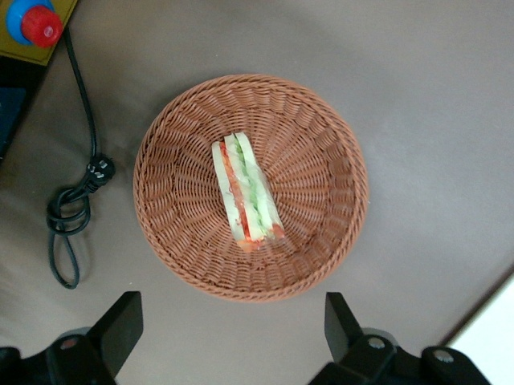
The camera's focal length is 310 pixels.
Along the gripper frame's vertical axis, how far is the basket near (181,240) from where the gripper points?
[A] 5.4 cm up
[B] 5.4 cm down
[B]
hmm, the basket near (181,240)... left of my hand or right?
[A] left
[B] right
[A]
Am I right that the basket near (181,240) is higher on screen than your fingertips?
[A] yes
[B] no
[A]
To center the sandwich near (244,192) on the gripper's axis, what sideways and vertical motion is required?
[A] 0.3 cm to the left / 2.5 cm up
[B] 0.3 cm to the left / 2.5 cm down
[A]
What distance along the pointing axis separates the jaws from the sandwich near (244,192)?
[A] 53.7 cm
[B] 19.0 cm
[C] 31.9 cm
[B]
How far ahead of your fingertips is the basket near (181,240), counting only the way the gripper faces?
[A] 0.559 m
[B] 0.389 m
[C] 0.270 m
[C]
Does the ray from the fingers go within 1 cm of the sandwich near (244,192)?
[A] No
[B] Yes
[A]
